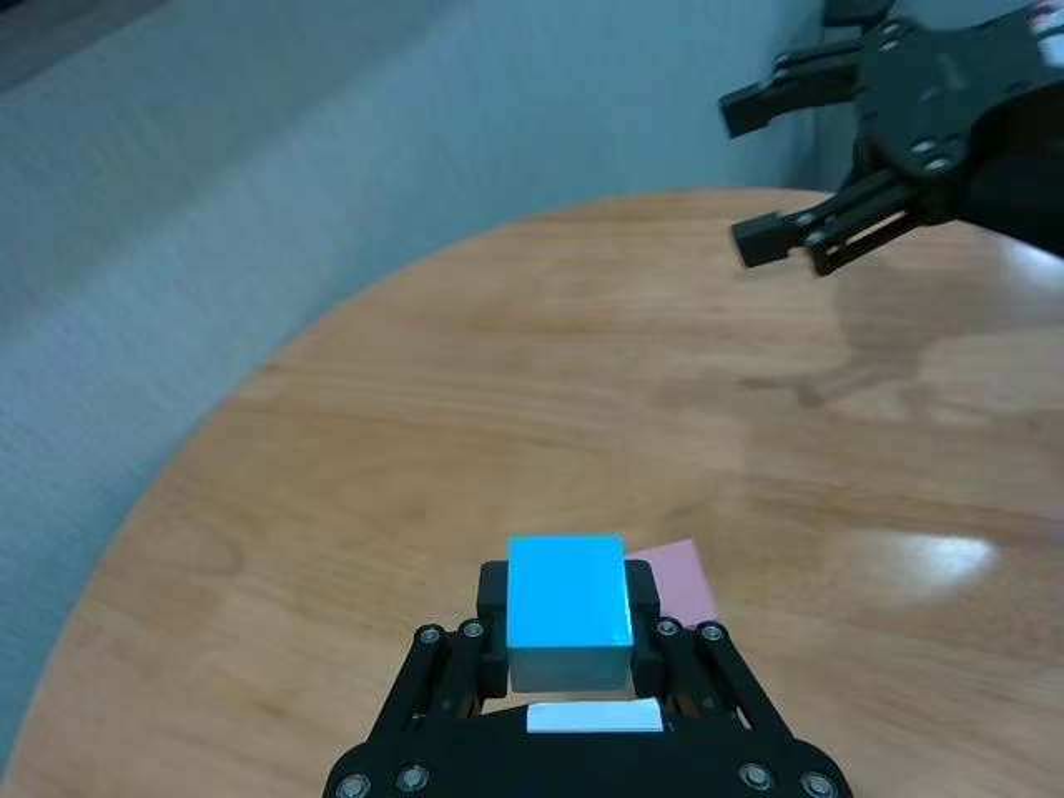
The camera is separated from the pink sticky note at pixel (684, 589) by 21.9 cm.
